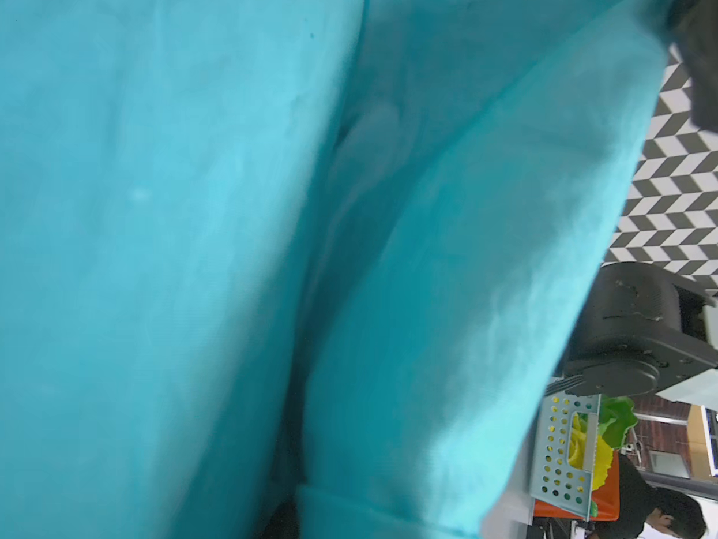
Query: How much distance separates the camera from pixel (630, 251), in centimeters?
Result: About 67.3 cm.
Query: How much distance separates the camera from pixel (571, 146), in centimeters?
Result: About 8.3 cm.
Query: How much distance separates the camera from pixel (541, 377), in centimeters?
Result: About 8.7 cm.
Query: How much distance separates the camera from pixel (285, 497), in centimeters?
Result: About 9.0 cm.
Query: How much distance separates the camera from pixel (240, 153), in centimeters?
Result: About 6.5 cm.
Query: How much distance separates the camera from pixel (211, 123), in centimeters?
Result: About 6.0 cm.
